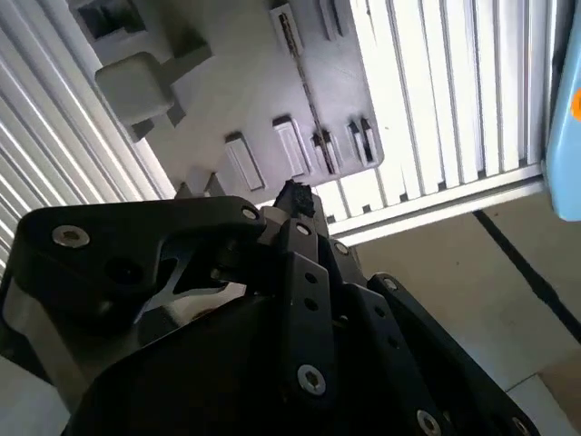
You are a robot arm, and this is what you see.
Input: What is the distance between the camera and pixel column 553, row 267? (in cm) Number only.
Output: 146.0
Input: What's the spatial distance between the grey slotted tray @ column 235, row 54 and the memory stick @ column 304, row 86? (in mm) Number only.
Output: 63
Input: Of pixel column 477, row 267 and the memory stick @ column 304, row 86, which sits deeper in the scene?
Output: pixel column 477, row 267
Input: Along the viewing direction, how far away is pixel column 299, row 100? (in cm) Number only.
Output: 31.3
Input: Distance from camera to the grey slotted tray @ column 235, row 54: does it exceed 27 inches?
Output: nope
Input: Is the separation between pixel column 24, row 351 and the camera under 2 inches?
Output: nope
